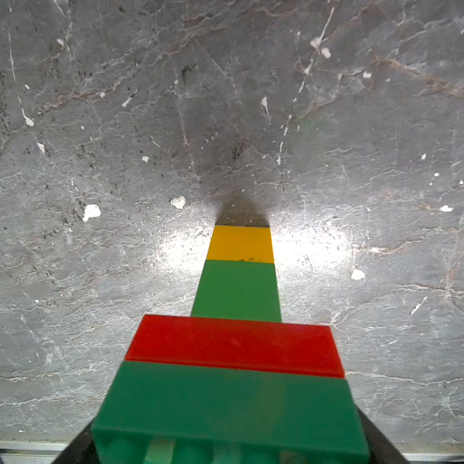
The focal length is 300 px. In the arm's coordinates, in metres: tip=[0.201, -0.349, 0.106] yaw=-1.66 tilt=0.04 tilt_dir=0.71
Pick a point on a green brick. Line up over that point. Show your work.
Green brick: at (236, 290)
Spot straight below the gripper: (229, 422)
Gap right in the image ~ 0.002 m
Gap up in the image ~ 0.024 m
Image right, in the arm's axes = (cos(yaw), sin(yaw)) = (cos(-1.66), sin(-1.66)) = (-0.089, -0.996)
Image up, in the arm's axes = (-sin(yaw), cos(yaw)) = (0.996, -0.089)
Move = gap right * image right + gap up * image up = 0.002 * (-0.089, -0.996) + 0.024 * (0.996, -0.089) = (0.024, -0.004) m
Target = tip + move = (0.201, -0.349) + (0.024, -0.004) = (0.225, -0.353) m
Distance to move = sqrt(0.024**2 + (-0.004)**2) = 0.024 m
Lined up already (within 0.02 m)? 0.024 >= 0.02, so no
